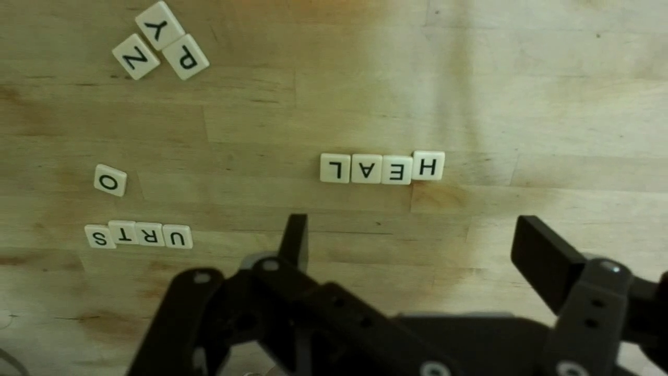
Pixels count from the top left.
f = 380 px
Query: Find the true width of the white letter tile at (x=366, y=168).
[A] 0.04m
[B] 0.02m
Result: B
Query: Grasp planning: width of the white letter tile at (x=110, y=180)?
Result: 0.02m
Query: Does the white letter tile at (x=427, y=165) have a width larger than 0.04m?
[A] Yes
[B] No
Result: B
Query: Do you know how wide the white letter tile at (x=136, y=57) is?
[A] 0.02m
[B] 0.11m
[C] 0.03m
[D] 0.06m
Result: A
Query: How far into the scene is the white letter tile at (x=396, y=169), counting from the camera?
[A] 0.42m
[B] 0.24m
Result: B
